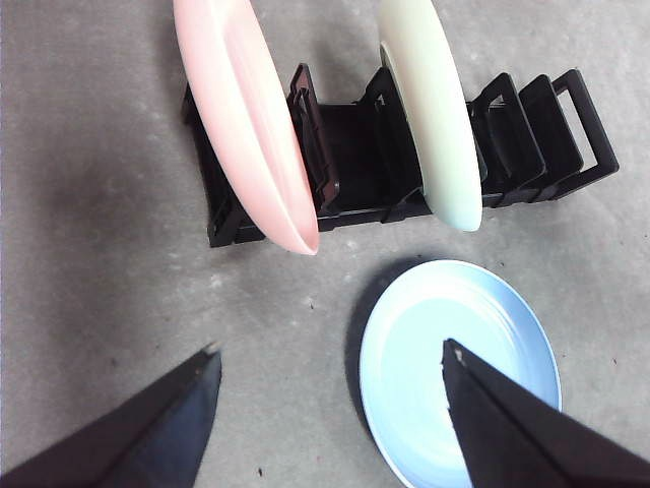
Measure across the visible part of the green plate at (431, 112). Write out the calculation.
True size ≈ 4.0 cm
Edge pixels: (407, 121), (465, 104)
Size in pixels = √((465 - 407)² + (121 - 104)²) = 60 px
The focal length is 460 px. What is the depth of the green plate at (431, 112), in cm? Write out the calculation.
Depth = focal length × true size / size in pixels = 460 × 4.0 / 60 = 30.7 cm
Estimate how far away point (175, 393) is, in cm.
9.4
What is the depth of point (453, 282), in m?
0.430
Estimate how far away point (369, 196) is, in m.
0.412
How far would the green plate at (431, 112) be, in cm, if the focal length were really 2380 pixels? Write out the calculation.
Depth = focal length × true size / size in pixels = 2380 × 4.0 / 60 = 158.7 cm
